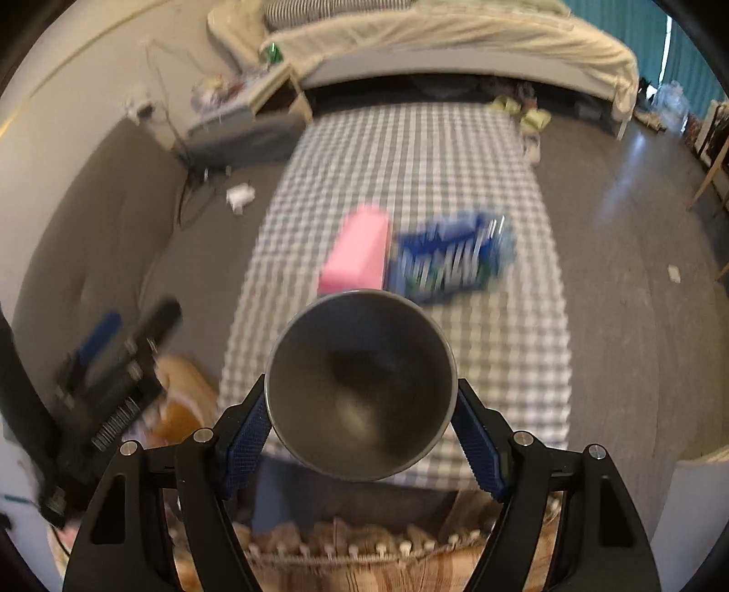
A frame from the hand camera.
Q1. Point (x=323, y=447) and point (x=162, y=264): which of them is farther from the lens?
Options: point (x=162, y=264) | point (x=323, y=447)
A1. point (x=162, y=264)

Q2. Point (x=183, y=223) and point (x=416, y=244): which of them is farther from the lens?
Options: point (x=416, y=244) | point (x=183, y=223)
A2. point (x=183, y=223)

Q3. Point (x=134, y=246) and point (x=417, y=118): which of them is farther from the lens?
Options: point (x=417, y=118) | point (x=134, y=246)
A3. point (x=134, y=246)

Q4. Between point (x=417, y=118) and point (x=323, y=447), how far is it?
Options: 14 centimeters | 52 centimeters | 7 centimeters | 27 centimeters
A4. 52 centimeters

Q5. Compute the depth of point (x=208, y=283) in camera coordinates.
Options: 32 centimeters | 16 centimeters | 66 centimeters | 137 centimeters
A5. 66 centimeters

